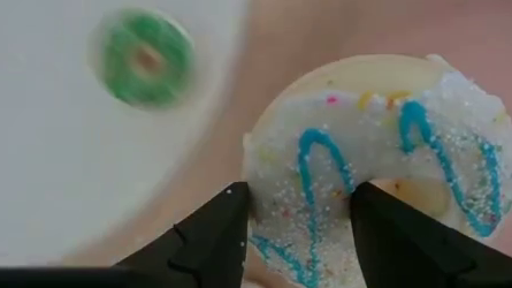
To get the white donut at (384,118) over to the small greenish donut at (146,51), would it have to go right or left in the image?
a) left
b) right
a) left
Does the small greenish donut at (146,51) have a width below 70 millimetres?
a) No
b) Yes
b) Yes
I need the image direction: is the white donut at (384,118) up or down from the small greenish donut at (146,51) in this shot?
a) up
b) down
b) down
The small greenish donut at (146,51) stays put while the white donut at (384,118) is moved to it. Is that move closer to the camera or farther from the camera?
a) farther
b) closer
a) farther
